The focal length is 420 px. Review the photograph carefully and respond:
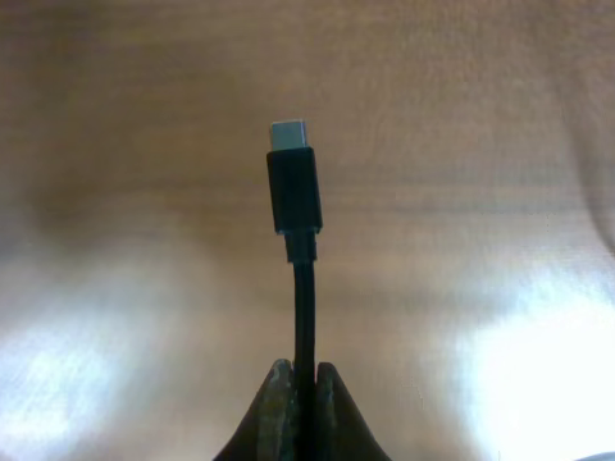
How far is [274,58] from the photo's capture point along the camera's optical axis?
27.0 cm

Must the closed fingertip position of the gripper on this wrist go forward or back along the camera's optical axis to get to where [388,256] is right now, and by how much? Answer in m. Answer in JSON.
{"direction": "forward", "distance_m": 0.200}

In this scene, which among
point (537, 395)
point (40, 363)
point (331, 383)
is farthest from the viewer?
point (40, 363)

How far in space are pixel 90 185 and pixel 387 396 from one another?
0.276m

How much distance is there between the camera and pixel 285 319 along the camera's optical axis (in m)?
0.316

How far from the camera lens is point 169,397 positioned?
13.63 inches

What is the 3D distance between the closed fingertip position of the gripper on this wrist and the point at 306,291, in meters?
0.021

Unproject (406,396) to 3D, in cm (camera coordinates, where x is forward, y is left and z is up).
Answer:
(32.1, -7.7, -12.9)

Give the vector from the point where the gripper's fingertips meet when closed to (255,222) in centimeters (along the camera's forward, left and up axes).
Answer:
(20.4, 3.8, 4.1)

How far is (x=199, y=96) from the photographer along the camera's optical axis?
0.281 meters

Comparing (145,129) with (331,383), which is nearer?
(331,383)

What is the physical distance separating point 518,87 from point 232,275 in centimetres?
23.1

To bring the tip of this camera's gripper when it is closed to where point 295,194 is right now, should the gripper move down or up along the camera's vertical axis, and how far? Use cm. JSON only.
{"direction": "up", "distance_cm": 4.3}

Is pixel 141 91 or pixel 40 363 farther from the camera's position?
pixel 40 363

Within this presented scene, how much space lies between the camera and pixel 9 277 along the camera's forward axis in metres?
0.334

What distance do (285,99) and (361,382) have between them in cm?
21.8

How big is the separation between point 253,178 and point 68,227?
15.0 centimetres

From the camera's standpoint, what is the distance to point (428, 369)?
31.4cm

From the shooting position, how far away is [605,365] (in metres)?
0.297

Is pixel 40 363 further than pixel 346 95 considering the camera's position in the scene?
Yes

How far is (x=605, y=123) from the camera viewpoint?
25.7cm

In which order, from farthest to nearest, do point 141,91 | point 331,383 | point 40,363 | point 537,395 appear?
point 40,363 → point 537,395 → point 141,91 → point 331,383

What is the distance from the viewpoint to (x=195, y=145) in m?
0.290

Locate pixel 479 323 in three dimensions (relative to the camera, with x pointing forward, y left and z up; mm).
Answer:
(300, -125, -67)

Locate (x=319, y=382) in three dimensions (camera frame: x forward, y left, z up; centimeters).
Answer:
(8.1, -0.2, -3.0)

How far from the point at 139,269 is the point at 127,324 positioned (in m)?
0.050

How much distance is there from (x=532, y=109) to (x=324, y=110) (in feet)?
0.431
